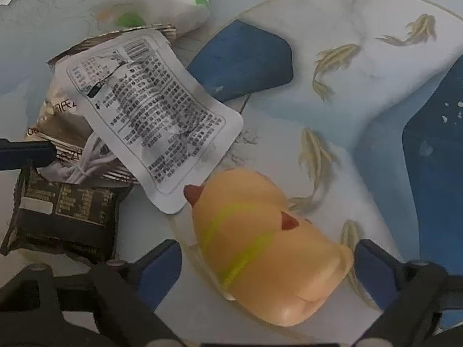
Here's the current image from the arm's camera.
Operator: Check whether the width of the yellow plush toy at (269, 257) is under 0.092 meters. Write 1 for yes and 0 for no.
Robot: 1
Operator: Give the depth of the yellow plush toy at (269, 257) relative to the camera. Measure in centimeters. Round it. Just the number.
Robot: 12
